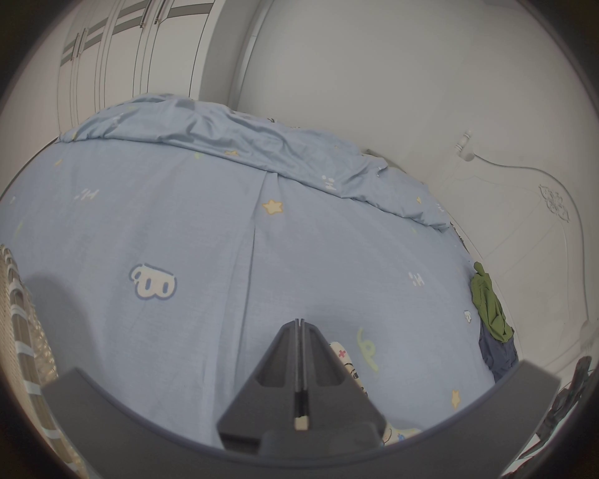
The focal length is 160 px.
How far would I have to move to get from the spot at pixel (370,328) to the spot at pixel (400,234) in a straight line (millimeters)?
Roughly 290 millimeters.

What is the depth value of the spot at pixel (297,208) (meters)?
Roughly 0.279 meters.

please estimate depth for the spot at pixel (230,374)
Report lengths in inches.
The spot at pixel (230,374) sits about 4.0 inches away.

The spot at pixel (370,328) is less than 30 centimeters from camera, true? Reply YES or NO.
YES

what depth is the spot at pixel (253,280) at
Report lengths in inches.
Approximately 6.6 inches.

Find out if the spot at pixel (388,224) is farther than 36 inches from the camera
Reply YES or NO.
NO

